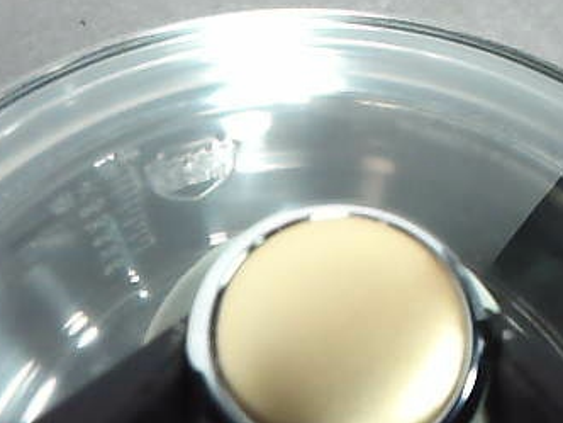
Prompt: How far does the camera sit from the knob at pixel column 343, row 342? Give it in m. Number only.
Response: 0.103

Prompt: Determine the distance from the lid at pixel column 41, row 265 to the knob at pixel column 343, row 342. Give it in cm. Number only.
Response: 13.4

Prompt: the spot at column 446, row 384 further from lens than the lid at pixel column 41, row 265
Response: no

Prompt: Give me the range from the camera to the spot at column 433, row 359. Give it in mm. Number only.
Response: 102

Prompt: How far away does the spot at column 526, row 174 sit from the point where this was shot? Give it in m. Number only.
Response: 0.208

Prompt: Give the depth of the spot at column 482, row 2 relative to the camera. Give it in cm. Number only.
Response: 42.3

